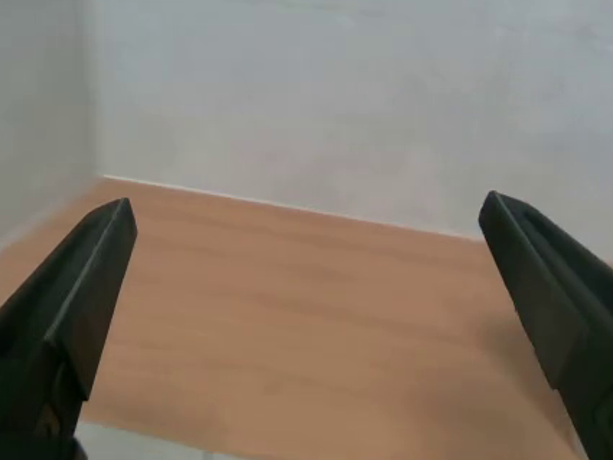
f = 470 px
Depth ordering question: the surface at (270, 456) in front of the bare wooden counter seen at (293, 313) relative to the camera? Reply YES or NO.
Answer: YES.
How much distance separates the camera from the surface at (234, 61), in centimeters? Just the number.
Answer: 89.1
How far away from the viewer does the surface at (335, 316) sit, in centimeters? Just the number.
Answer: 70.9
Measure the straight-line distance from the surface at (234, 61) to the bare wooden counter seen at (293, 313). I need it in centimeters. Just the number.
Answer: 50.0
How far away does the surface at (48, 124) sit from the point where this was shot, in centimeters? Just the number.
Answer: 81.3
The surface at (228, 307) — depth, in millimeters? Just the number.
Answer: 690
